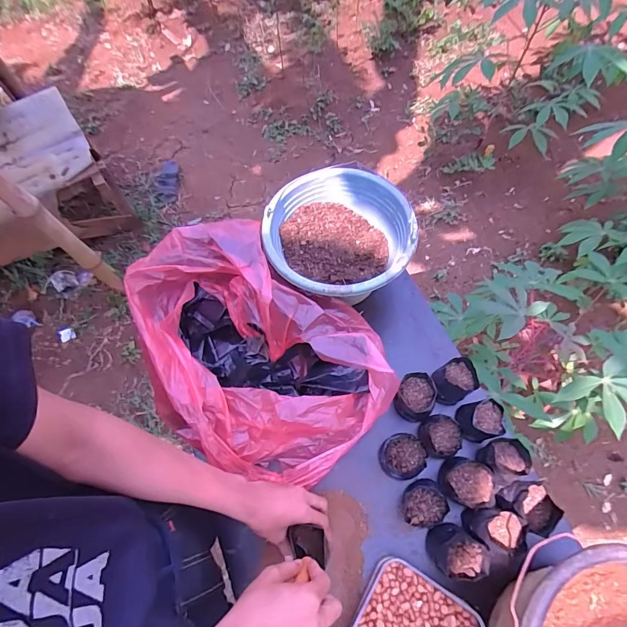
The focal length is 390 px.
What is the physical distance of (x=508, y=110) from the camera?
202.4cm

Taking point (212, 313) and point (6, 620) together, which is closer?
point (6, 620)

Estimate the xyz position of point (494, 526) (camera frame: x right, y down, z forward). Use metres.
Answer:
(0.252, 0.296, 0.544)

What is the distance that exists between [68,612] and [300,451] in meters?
0.379

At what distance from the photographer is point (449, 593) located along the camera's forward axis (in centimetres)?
54.0

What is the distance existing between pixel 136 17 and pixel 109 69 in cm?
42.7

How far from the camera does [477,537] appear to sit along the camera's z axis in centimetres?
54.9

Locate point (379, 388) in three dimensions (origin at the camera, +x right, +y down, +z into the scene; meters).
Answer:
(0.103, 0.118, 0.617)

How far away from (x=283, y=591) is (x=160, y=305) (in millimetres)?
441

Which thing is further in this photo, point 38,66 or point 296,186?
point 38,66

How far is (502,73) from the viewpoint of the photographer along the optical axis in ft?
6.834

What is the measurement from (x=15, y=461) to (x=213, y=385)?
310 mm

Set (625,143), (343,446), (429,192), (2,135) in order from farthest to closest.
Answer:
(429,192) > (2,135) > (625,143) > (343,446)

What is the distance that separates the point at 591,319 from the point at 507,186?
77.5 cm

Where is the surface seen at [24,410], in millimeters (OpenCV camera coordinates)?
(-222, 75, 302)

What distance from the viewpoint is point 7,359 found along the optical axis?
0.991ft

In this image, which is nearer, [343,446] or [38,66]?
[343,446]

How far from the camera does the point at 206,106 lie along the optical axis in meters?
2.085

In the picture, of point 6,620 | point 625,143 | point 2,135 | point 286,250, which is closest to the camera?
point 6,620

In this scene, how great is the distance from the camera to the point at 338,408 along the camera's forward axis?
622mm

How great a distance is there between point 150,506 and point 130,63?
249.3 cm

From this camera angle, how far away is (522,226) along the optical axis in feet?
5.747

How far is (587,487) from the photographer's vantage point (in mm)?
1296
